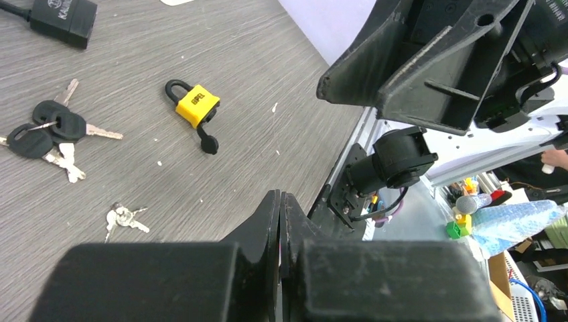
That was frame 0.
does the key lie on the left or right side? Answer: left
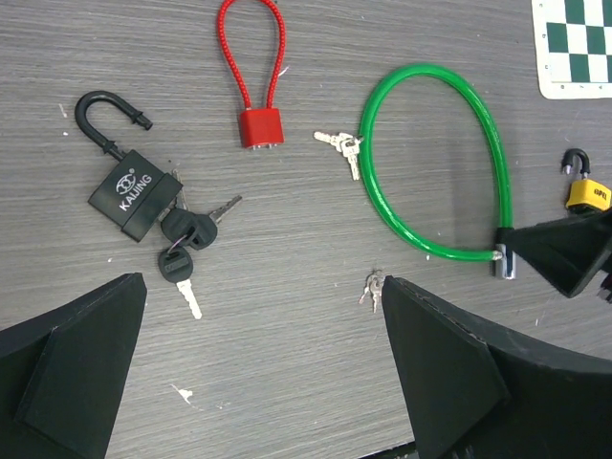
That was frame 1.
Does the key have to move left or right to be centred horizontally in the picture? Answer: right
